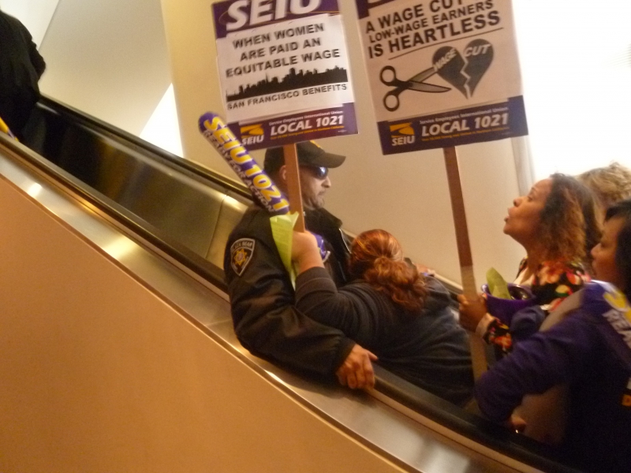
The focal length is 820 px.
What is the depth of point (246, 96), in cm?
259.2
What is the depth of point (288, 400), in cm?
245.4
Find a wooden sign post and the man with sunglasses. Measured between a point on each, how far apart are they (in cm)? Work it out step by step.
Wooden sign post: at (464, 253), depth ≈ 252.6 cm
Man with sunglasses: at (276, 288), depth ≈ 245.9 cm
Offset across the image ≈ 58.8 cm
Depth offset = 252.6 − 245.9 = 6.7 cm
Distance = √(offset across the image² + depth offset²) = √(58.8² + 6.7²) = 59.2 cm
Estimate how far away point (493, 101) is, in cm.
240.2
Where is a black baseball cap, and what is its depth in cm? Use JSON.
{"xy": [304, 157], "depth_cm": 289.5}
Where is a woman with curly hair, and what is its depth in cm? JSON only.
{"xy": [388, 312], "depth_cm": 264.6}
